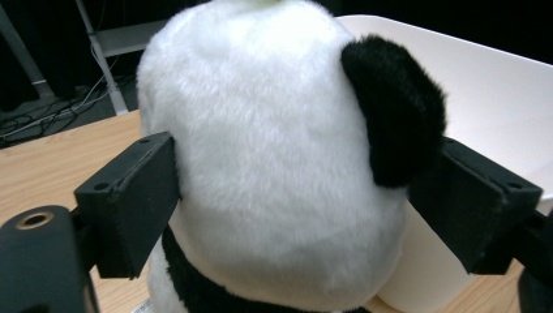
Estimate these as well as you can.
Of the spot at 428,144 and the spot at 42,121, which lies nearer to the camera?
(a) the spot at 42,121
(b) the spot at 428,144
(b) the spot at 428,144
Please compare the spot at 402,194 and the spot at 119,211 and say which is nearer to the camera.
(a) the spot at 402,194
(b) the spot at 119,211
(b) the spot at 119,211
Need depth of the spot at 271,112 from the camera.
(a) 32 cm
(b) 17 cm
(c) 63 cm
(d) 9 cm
(d) 9 cm
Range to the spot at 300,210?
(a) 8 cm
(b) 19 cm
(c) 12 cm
(a) 8 cm
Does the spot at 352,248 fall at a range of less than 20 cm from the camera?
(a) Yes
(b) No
(a) Yes
